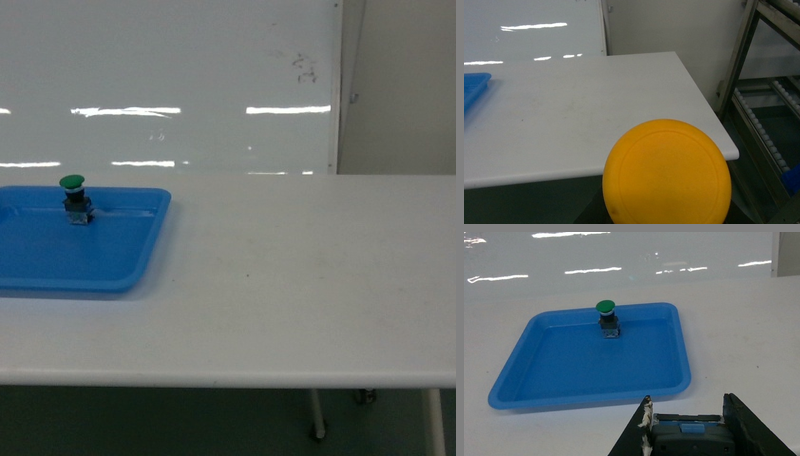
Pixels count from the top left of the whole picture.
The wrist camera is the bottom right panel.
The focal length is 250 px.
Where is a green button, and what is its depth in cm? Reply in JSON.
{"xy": [606, 315], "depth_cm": 49.6}
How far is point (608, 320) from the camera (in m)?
0.507
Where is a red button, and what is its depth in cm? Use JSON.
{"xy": [694, 445], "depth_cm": 8.1}
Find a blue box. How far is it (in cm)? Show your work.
Pixel: (590, 388)
Edge pixels: (505, 364), (685, 346)
Size in the image = sqrt((685 - 505)^2 + (364 - 346)^2) = 181 px
True size: about 33.2 cm
Distance = focal length * true size / size in the image = 250 * 33.2 / 181 = 45.9 cm
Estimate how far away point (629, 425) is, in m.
0.077
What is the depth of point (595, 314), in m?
0.568
